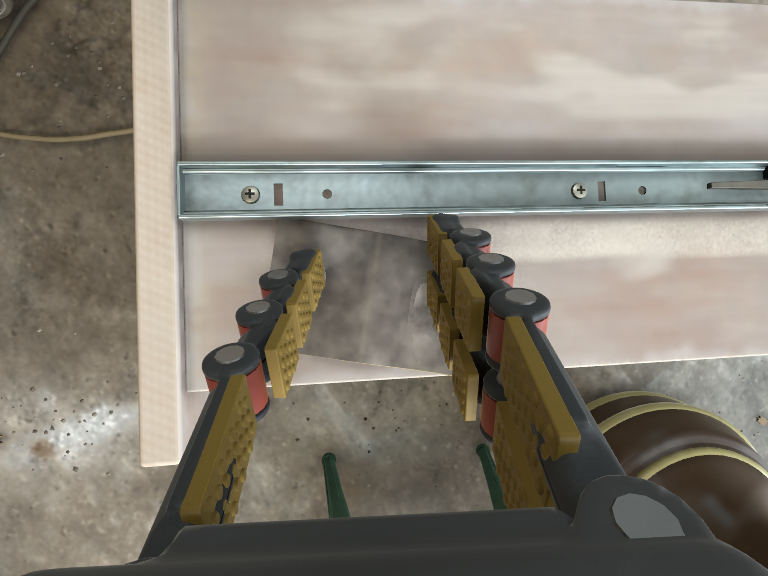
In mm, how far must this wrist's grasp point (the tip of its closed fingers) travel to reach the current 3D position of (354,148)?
72

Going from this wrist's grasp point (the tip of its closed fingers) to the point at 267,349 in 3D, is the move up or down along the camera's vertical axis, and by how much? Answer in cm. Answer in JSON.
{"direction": "down", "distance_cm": 1.9}

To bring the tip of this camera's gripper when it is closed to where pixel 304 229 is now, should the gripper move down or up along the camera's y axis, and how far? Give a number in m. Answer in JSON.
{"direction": "up", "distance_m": 0.025}

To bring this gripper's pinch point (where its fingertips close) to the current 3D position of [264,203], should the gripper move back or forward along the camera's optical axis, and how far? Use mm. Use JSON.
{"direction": "forward", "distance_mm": 21}

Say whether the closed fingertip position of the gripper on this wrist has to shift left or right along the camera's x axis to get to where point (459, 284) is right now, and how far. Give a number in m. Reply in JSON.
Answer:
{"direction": "right", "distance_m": 0.026}

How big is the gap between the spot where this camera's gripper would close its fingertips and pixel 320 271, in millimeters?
27

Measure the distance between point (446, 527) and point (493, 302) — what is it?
6.1 cm

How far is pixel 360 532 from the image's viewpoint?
0.173 ft

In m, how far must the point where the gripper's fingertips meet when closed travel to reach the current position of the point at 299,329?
0.041

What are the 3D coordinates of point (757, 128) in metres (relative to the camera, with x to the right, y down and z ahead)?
(0.203, -0.087, 0.223)

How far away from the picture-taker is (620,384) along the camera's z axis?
100.7cm

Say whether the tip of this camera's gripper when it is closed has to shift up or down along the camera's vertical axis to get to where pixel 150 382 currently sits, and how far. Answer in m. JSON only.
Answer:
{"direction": "down", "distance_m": 0.042}

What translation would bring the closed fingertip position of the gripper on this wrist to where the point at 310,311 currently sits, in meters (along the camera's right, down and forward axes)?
(-0.024, 0.011, -0.012)

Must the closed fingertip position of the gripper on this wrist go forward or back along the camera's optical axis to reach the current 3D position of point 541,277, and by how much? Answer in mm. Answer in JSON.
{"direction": "forward", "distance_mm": 36}

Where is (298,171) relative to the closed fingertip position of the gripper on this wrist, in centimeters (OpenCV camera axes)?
(-3.6, -5.2, 2.1)

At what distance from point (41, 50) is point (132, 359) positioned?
2.139ft

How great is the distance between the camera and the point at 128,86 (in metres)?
0.849

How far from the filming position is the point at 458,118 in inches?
8.02

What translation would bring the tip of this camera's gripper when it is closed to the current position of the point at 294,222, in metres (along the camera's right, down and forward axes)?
(-0.038, -0.029, 0.022)

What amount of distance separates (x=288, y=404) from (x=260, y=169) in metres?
0.807
